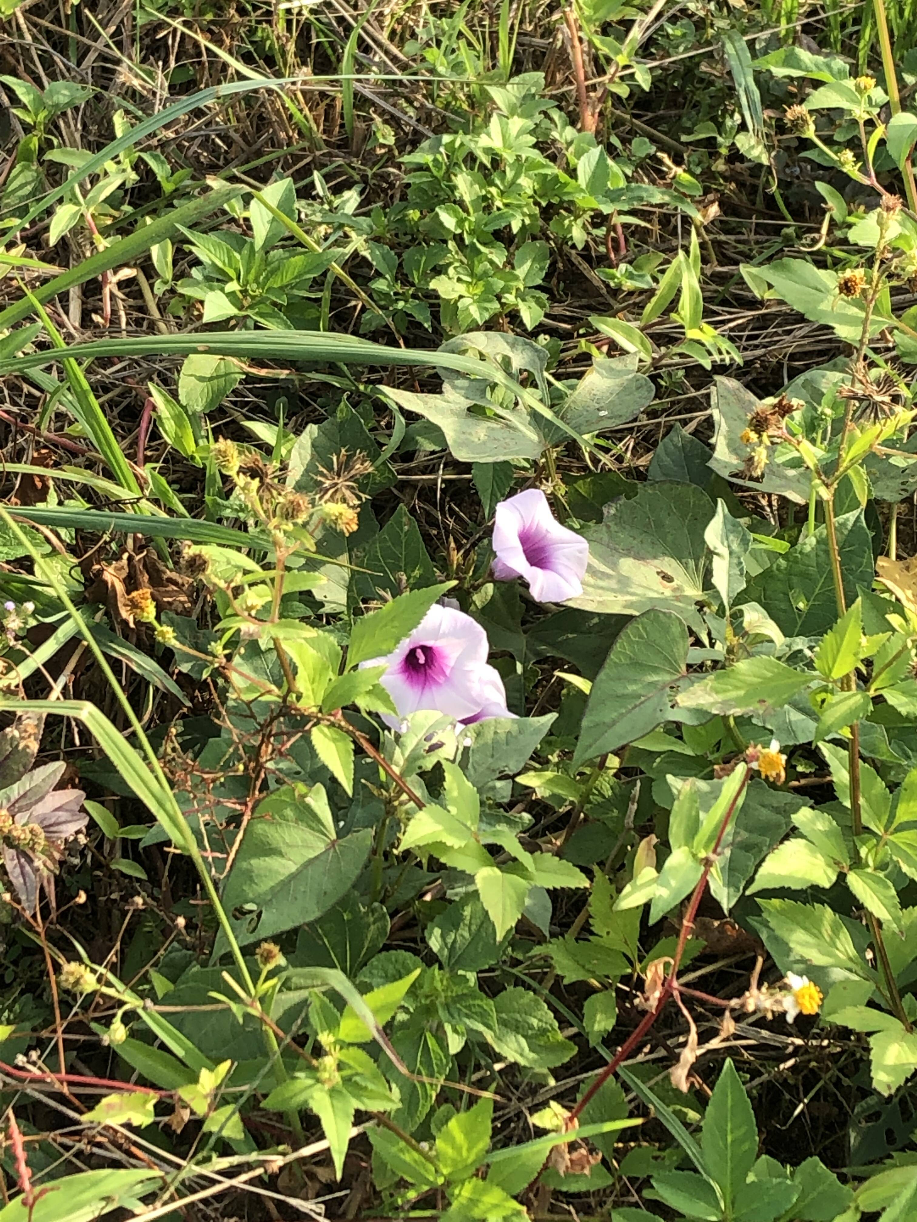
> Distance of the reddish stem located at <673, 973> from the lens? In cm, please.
66.7 cm
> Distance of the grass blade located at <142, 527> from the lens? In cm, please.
75.9 cm
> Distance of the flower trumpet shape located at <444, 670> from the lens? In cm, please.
81.2 cm
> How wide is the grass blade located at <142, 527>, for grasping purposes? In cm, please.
0.9 cm
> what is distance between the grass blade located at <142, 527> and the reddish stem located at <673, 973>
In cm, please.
31.7 cm
